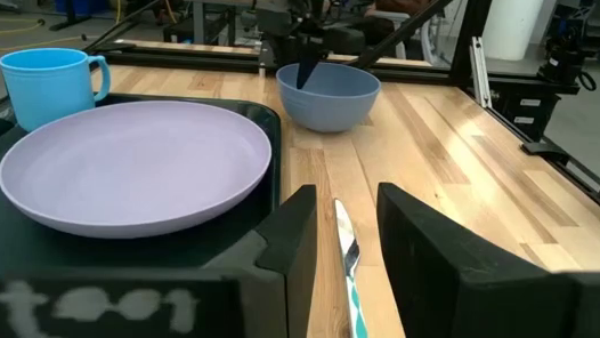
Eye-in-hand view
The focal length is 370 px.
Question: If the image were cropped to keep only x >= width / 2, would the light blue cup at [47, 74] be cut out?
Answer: yes

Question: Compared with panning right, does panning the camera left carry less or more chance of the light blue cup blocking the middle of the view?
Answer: more

